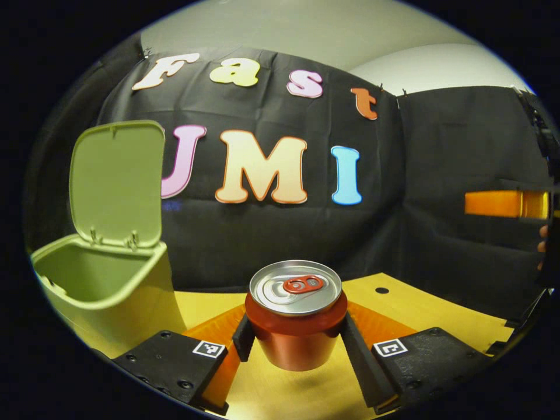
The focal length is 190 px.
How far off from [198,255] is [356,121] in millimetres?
946

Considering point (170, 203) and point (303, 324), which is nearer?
point (303, 324)

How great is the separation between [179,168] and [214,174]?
0.12m

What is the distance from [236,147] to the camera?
1.968 ft

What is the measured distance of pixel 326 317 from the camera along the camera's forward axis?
8.3 centimetres

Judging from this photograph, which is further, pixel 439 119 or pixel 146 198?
pixel 439 119

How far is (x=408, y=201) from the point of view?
0.82m

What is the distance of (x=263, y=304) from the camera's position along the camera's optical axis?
0.09 meters

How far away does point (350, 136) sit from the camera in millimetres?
733

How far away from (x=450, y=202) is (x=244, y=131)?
38.54 inches

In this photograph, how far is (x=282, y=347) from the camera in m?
0.08

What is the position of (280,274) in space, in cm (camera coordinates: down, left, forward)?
(4.5, 0.0, 10.8)

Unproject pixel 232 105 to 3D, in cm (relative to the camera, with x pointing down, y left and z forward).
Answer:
(-45.1, 19.4, 58.7)

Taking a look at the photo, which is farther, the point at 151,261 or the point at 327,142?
the point at 327,142

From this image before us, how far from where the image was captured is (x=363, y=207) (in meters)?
0.75

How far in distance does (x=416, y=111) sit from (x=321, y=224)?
980mm

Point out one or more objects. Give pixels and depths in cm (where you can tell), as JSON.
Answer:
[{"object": "green bin", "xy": [106, 286]}, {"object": "wooden table", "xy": [438, 312]}, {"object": "can", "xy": [296, 318], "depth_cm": 8.2}]

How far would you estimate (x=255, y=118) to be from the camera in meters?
0.62
